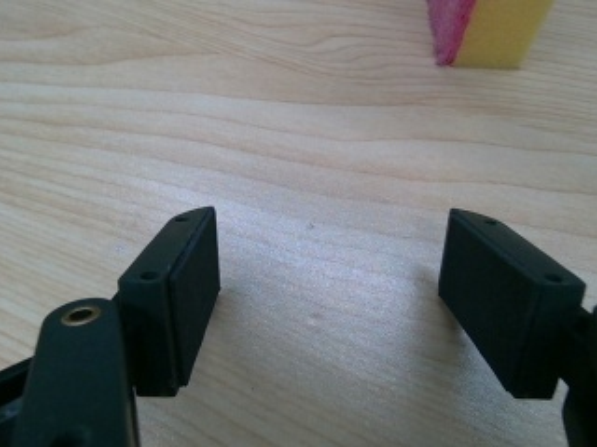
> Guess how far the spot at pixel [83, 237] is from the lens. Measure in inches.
5 in
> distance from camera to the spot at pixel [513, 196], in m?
0.12 m
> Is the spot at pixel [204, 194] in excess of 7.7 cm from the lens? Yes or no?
yes
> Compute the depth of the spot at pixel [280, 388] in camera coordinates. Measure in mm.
99 mm
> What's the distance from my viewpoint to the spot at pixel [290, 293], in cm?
11 cm
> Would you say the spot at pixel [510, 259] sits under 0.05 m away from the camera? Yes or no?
no
